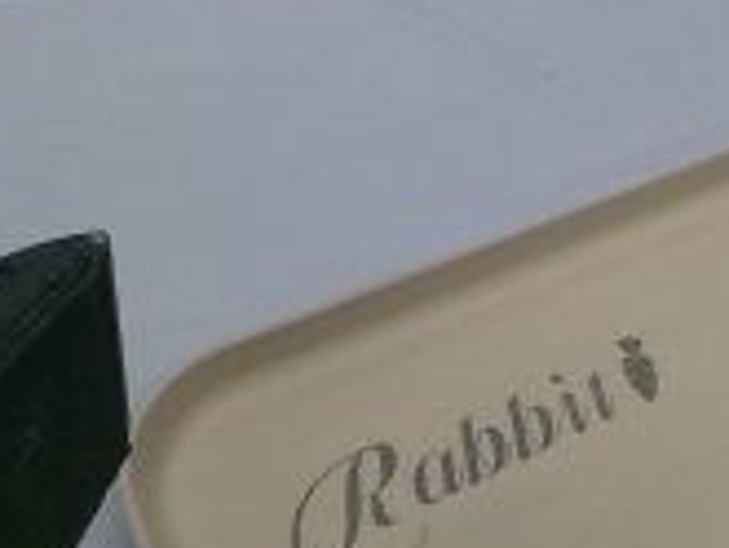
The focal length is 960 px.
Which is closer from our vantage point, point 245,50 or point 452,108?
point 452,108

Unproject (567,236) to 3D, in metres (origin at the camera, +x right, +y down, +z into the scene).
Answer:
(0.058, -0.011, 0.268)

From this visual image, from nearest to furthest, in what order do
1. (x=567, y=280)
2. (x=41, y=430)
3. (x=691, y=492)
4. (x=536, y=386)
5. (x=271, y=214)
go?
(x=41, y=430)
(x=691, y=492)
(x=536, y=386)
(x=567, y=280)
(x=271, y=214)

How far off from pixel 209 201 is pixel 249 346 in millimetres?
70

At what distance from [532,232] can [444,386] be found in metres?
0.054

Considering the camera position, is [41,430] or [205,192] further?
[205,192]

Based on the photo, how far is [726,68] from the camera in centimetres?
33.5

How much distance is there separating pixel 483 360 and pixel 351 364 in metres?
0.033

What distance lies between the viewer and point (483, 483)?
0.219m

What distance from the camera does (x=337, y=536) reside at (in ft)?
0.692

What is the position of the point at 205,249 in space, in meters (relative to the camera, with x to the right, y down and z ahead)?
(-0.045, -0.007, 0.278)

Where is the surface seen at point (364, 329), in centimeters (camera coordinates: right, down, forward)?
(0.0, 1.4, 25.0)

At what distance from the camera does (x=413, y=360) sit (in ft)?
0.802

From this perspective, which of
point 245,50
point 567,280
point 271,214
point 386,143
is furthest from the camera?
point 245,50

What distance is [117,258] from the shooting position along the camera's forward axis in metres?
0.277

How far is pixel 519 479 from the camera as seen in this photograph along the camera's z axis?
8.61 inches

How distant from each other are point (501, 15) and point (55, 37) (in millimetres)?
170

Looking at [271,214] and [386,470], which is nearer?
[386,470]

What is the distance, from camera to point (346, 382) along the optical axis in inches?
9.45

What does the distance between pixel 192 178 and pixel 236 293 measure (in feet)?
0.178

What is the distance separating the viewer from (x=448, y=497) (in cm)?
21.7

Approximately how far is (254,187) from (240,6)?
11.3 cm

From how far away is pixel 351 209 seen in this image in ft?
0.944
